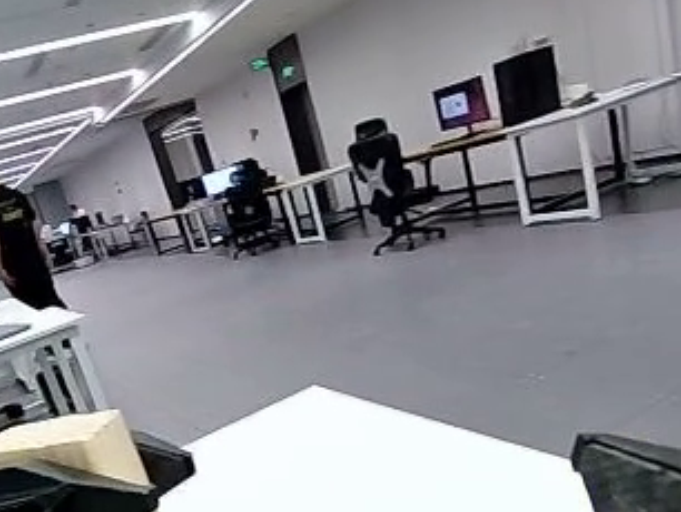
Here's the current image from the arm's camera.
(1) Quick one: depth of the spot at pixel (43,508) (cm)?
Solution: ~13.3 cm
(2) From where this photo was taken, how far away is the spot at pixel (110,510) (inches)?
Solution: ~5.3 in
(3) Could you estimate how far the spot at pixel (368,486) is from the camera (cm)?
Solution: ~56.7 cm
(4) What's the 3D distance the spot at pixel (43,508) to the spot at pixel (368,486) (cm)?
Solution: ~46.6 cm
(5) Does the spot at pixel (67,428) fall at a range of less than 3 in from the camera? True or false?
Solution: false
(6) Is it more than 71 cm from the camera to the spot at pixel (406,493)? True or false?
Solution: false
